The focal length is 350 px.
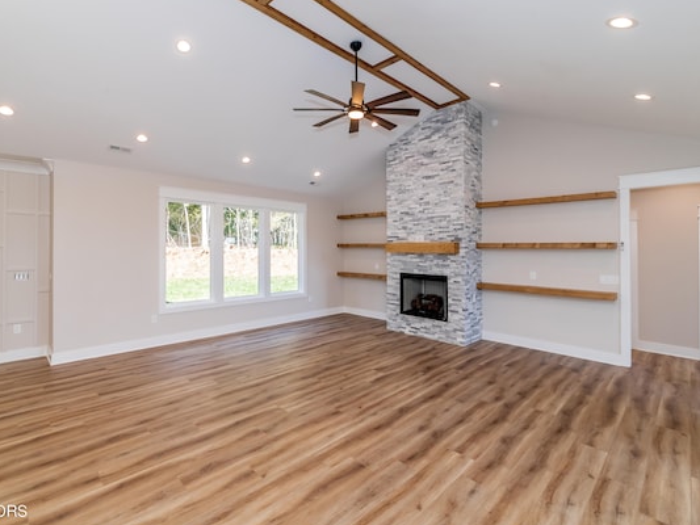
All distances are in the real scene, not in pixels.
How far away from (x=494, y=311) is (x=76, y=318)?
6.35 m

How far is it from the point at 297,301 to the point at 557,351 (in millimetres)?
4773

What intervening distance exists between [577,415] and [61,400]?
509 centimetres

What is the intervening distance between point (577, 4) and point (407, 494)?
3.31 m

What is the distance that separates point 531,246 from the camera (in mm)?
5505

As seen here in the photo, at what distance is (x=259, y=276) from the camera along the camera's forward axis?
23.4 feet

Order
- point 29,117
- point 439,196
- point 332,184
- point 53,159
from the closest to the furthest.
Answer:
1. point 29,117
2. point 53,159
3. point 439,196
4. point 332,184

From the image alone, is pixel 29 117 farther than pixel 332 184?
No

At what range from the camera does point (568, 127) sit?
17.4 ft

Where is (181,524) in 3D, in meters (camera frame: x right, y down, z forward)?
(-0.95, 1.47, 1.97)

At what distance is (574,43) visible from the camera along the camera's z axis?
2.83 meters

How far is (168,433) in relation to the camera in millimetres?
2942

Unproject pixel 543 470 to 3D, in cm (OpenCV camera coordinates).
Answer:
(135, 147, 262)

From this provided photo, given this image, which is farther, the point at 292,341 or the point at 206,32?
the point at 292,341

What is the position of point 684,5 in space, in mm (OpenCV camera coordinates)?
(1871, -1443, 2084)

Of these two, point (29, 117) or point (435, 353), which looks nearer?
point (29, 117)

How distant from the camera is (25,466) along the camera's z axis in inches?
95.6

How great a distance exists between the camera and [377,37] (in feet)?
11.7

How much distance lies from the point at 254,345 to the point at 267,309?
60.1 inches

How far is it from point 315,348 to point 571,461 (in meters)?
3.55

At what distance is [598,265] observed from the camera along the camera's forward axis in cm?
513

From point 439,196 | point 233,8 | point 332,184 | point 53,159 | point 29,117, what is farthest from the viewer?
point 332,184

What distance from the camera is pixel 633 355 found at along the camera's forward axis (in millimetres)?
5527
